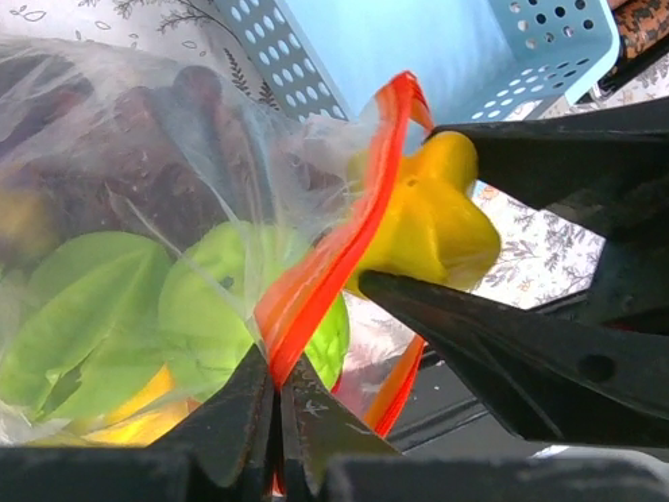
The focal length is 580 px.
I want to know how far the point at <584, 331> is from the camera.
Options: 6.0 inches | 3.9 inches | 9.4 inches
6.0 inches
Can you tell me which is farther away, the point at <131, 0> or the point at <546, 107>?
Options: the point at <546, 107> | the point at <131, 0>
the point at <546, 107>
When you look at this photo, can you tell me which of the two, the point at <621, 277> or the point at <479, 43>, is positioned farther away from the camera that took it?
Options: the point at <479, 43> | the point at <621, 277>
the point at <479, 43>
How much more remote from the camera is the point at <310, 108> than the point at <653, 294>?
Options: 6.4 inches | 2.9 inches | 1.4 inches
6.4 inches
